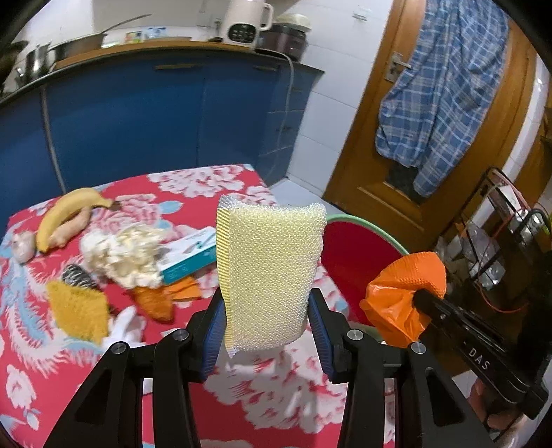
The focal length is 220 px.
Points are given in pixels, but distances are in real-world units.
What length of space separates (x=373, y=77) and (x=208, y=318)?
122.9cm

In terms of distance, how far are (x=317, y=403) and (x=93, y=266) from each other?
0.866ft

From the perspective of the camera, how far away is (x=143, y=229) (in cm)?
18.8

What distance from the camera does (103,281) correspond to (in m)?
0.189

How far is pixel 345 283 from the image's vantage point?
1.698 feet

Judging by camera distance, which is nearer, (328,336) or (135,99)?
(328,336)

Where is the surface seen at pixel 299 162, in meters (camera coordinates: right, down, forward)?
(0.153, -0.407, 1.388)

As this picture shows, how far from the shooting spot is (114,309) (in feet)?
0.562

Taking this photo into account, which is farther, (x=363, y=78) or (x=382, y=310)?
(x=363, y=78)

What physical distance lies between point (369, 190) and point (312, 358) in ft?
3.845

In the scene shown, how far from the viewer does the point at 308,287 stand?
0.109 metres

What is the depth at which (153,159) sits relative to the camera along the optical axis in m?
0.556

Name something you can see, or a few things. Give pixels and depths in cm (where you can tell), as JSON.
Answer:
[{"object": "banana", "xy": [70, 211]}, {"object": "white crumpled wad", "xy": [124, 254], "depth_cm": 15.6}, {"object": "yellow scourer", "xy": [78, 310]}, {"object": "pale yellow sponge", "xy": [270, 275], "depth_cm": 10.1}, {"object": "teal box", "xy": [189, 254], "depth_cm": 21.1}, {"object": "red floral table", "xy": [268, 394], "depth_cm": 15.4}]

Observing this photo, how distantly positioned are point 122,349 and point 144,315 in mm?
152

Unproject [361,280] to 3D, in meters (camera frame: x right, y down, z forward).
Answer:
(0.205, 0.134, 0.481)

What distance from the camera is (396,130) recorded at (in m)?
0.920

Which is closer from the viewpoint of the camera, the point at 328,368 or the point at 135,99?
the point at 328,368

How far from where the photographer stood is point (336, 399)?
0.158 m
